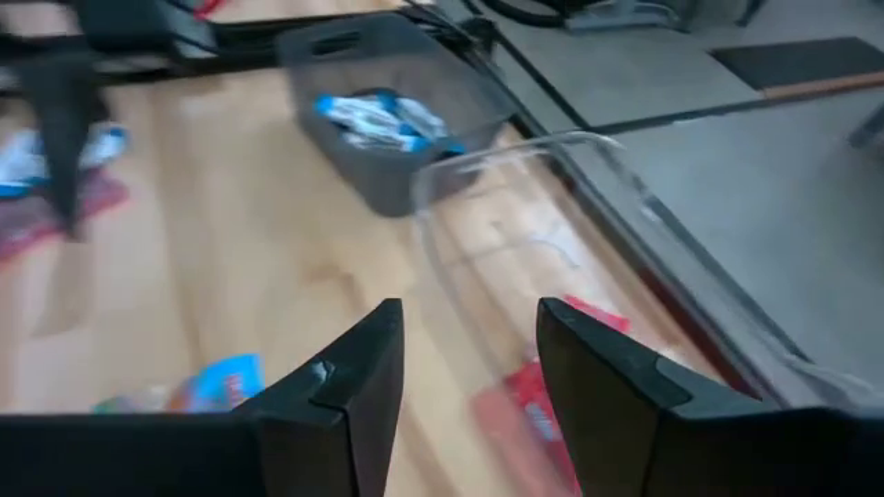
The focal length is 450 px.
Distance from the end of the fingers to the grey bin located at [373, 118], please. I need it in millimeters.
The fingertips are 373 mm from the grey bin located at [373, 118].
